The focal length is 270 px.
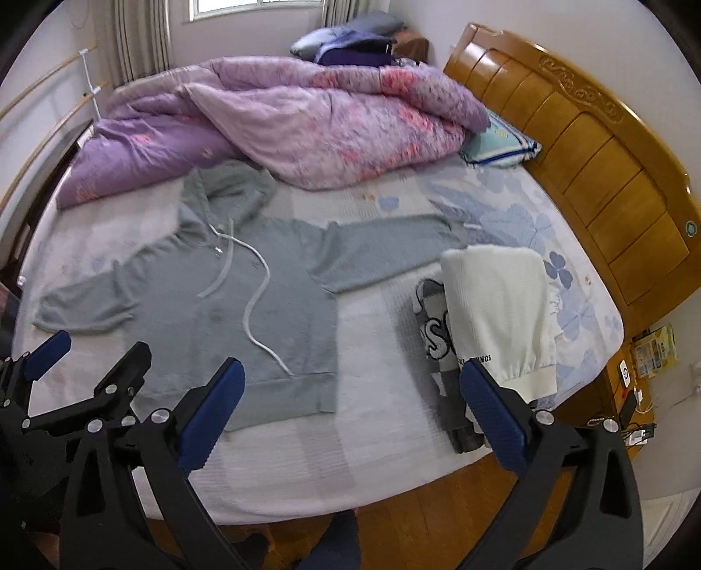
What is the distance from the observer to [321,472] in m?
0.369

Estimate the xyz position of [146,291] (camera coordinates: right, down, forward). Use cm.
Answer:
(-44.4, 1.2, 46.4)

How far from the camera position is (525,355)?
1.304 feet

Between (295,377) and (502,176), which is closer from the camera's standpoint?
(295,377)

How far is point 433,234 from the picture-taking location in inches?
25.74

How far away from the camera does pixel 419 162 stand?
2.440ft

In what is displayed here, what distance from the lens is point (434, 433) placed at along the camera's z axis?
1.382 ft

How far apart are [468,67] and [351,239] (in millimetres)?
1396

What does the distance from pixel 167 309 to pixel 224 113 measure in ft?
1.894

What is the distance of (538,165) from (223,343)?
1.287 meters

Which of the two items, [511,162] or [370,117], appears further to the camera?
[511,162]

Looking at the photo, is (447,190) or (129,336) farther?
(447,190)

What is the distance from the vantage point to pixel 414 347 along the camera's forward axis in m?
0.498

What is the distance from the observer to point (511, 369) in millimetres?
392

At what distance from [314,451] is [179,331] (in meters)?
0.334

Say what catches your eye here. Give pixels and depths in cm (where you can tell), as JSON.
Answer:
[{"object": "wooden headboard", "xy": [592, 145]}, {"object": "crumpled purple quilt", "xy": [272, 127], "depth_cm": 63.9}, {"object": "folded white garment", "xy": [500, 316], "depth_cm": 38.7}, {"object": "small pillow", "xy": [500, 145], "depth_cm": 85.8}]

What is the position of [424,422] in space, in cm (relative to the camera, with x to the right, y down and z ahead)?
(13.4, 24.7, 42.9)

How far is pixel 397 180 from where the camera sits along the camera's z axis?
0.754 metres
